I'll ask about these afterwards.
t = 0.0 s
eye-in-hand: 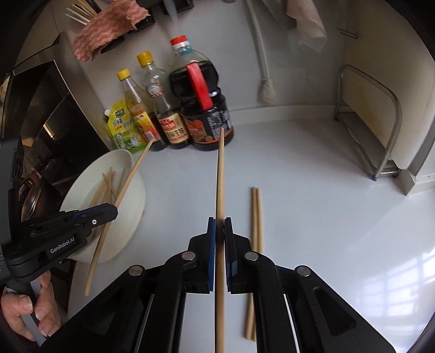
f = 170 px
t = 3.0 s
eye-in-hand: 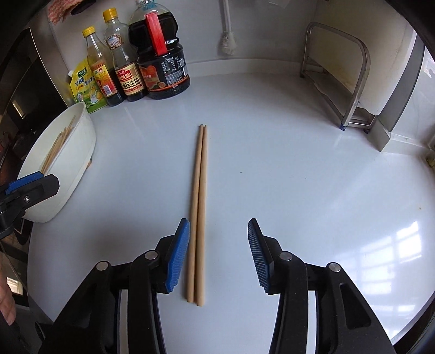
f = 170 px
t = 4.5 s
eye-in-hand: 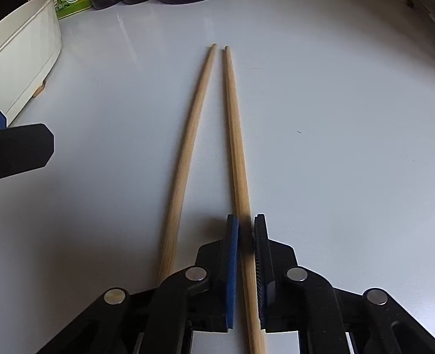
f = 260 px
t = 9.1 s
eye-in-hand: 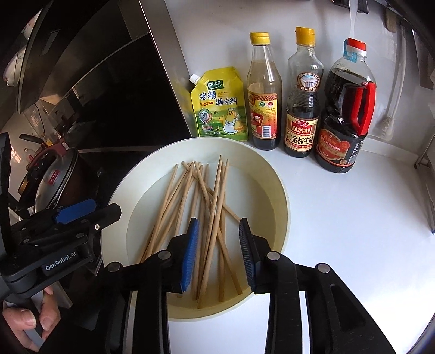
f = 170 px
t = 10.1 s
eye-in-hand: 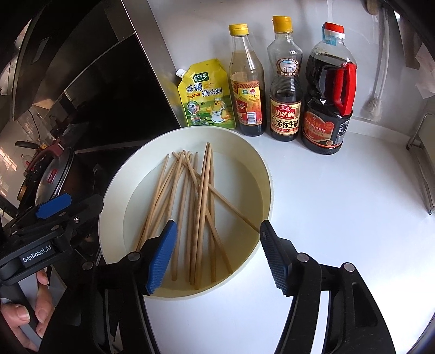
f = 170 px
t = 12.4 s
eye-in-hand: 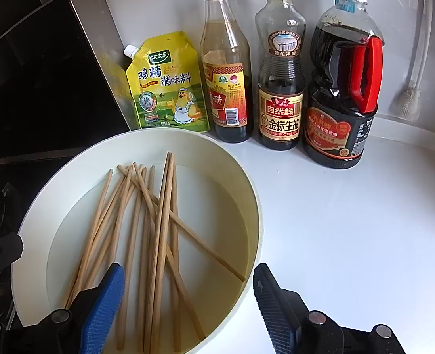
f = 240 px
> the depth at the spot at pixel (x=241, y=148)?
38.2 centimeters
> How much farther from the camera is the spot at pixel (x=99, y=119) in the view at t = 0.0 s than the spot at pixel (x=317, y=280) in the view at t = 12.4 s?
15.5 centimeters
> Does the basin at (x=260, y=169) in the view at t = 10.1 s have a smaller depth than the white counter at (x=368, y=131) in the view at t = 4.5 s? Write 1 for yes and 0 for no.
0
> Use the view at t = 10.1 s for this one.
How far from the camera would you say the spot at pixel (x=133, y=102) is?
33.2 centimeters
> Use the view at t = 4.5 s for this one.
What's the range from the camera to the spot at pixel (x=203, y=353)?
10.3 centimeters
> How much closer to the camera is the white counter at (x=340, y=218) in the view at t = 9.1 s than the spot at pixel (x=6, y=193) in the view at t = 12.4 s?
8.9 centimeters
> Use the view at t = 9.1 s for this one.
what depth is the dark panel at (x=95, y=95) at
32.3 centimeters
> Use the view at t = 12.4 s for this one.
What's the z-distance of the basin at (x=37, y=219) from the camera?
25.6 centimeters
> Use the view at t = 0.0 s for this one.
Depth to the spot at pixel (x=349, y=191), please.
22.5 centimeters
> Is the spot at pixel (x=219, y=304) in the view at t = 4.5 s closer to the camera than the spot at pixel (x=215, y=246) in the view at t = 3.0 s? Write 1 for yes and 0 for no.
1
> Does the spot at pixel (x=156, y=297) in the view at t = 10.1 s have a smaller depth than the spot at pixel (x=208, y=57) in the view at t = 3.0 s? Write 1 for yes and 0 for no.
1
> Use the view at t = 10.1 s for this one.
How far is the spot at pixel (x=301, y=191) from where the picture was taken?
26.9 centimeters
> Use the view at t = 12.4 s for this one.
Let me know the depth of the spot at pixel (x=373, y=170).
32.9 centimeters
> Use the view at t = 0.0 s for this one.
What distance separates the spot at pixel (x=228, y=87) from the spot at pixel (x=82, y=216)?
38.8 centimeters
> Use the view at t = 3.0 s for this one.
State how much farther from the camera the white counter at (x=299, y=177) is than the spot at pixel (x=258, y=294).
5.8 centimeters
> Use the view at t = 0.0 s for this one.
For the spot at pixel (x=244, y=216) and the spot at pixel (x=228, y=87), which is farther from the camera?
The spot at pixel (x=228, y=87)
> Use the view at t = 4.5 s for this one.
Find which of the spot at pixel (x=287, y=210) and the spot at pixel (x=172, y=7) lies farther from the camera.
The spot at pixel (x=172, y=7)
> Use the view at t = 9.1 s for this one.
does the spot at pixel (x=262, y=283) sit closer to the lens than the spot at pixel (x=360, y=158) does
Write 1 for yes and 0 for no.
1
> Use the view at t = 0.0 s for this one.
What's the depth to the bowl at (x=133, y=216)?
27.3 centimeters
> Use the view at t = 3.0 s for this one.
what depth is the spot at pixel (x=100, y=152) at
25.9 centimeters
